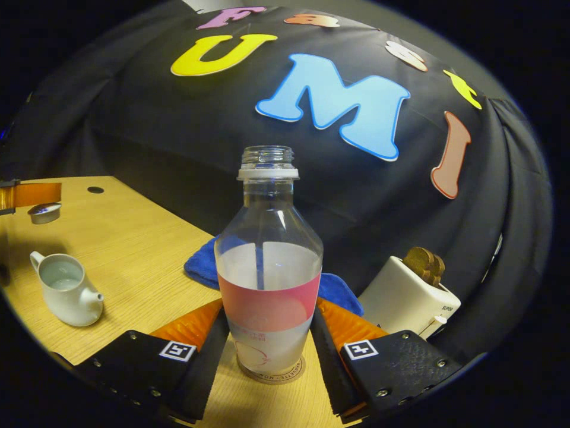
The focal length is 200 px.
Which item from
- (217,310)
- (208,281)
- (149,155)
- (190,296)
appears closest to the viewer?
(217,310)

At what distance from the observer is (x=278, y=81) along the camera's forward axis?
36.4cm

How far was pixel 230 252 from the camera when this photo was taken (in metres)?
0.076

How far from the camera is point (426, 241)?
1.331ft

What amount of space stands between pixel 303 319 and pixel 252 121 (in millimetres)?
439

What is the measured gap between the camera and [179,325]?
73mm

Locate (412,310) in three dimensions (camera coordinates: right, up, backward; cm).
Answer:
(19.9, -15.9, -19.9)

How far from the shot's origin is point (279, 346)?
0.082 m

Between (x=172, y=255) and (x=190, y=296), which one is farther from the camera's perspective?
(x=172, y=255)

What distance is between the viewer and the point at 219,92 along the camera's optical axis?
1.226 feet

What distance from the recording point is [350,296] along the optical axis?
0.331 m

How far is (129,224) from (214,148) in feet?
0.946

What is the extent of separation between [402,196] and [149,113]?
0.771m

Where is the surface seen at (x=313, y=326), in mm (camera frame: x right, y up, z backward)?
(20, -77, -96)

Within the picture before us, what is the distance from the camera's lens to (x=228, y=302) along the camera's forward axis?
0.261 ft

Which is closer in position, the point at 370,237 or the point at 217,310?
the point at 217,310

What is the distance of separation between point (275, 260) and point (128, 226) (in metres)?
0.415

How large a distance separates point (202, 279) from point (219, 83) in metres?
0.533

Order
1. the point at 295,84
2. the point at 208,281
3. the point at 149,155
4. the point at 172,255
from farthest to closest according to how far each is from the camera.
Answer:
the point at 149,155
the point at 295,84
the point at 172,255
the point at 208,281

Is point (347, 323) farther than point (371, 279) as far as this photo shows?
No

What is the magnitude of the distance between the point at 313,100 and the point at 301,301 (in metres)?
0.461

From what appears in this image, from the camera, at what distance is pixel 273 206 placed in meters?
0.082

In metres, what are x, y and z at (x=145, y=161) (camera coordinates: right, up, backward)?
(-0.407, 0.181, -0.426)
